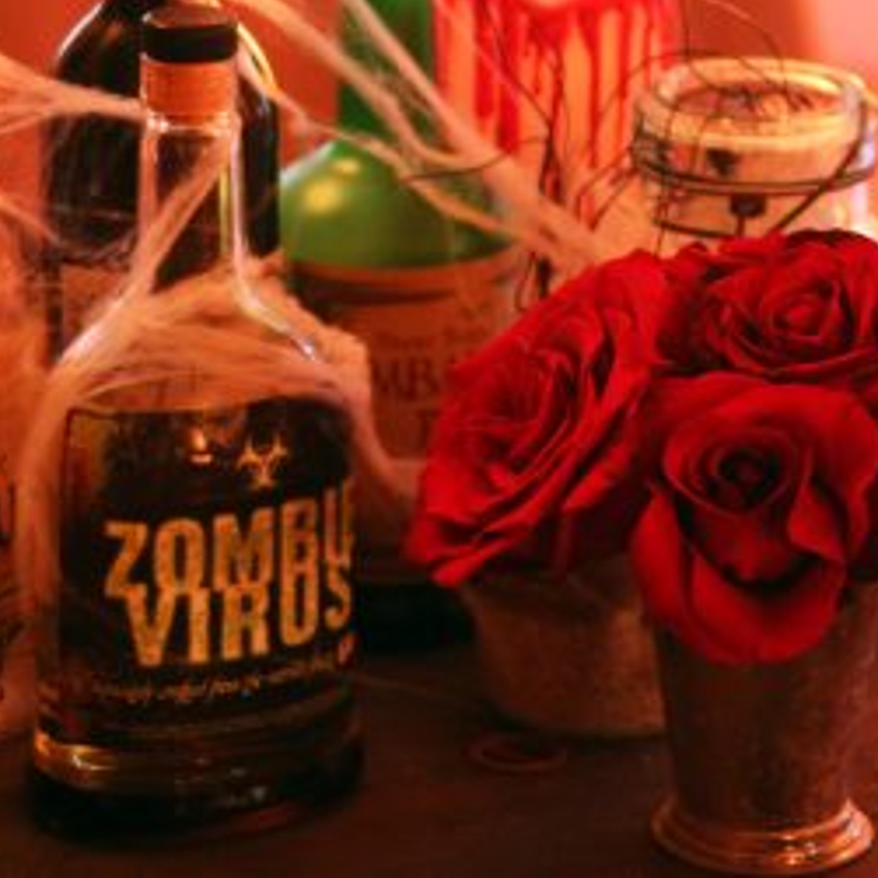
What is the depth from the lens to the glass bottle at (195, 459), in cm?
117.5
